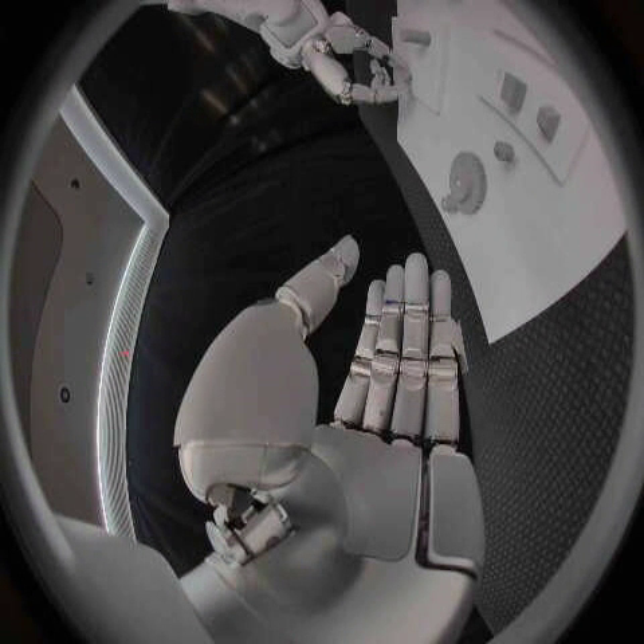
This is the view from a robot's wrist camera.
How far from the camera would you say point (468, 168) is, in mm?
135
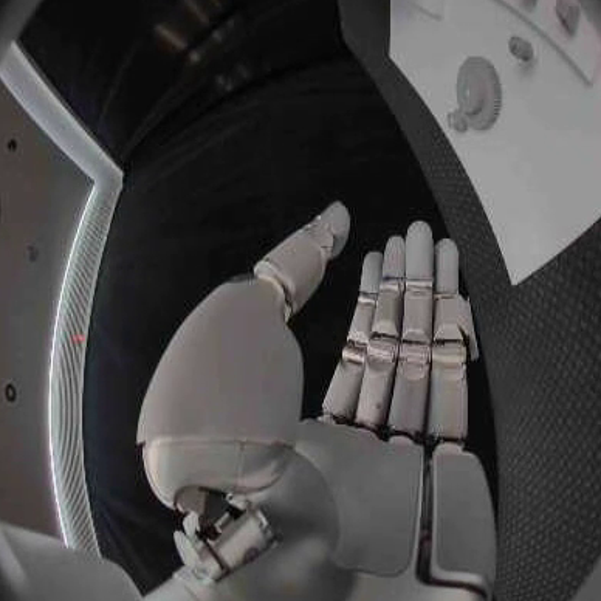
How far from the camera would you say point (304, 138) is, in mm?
841
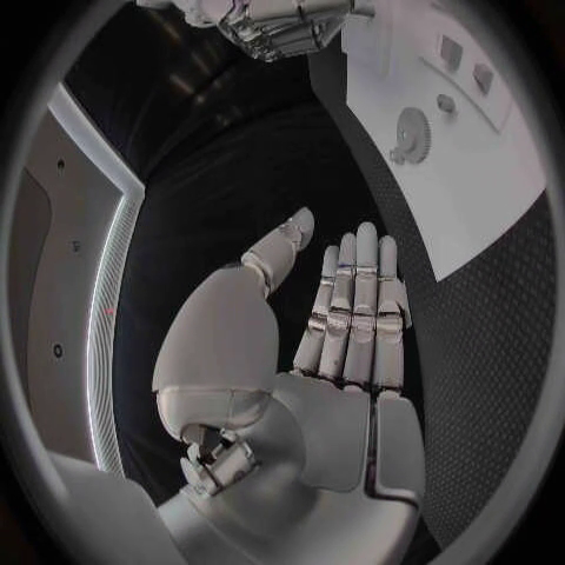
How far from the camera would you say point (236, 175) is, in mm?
905
